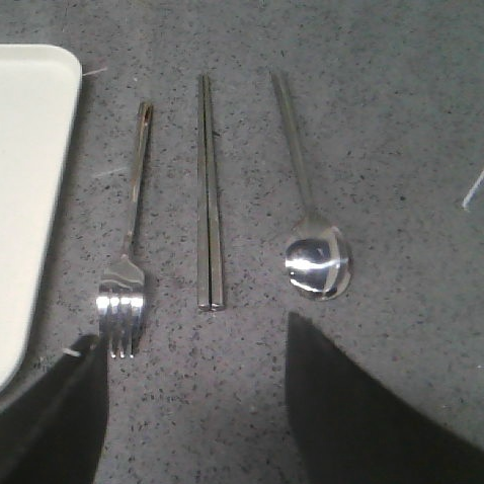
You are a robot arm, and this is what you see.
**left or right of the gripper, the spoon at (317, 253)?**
Right.

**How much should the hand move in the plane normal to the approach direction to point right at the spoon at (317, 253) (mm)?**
Right 69 mm, down 42 mm.

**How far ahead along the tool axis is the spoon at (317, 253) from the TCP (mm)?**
166 mm.

